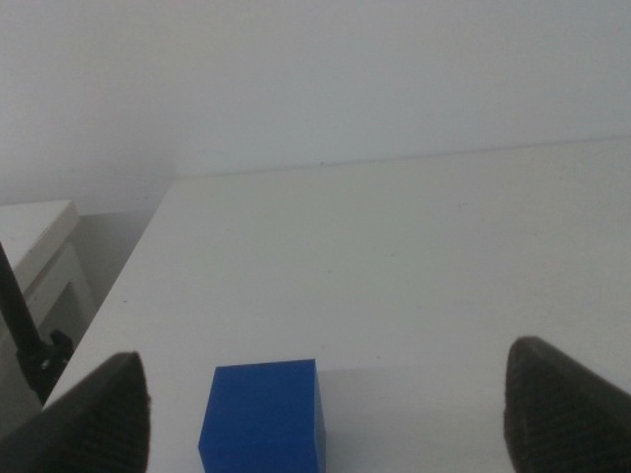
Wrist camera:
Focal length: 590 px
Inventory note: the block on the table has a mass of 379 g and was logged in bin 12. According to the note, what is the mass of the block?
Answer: 379 g
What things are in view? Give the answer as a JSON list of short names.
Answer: ["blue block", "white table", "wall", "black rod", "dark gripper fingers"]
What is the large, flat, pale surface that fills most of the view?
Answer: A white tabletop
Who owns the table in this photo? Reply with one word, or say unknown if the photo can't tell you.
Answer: Unknown
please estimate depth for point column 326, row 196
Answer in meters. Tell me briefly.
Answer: Maybe 0.578m.
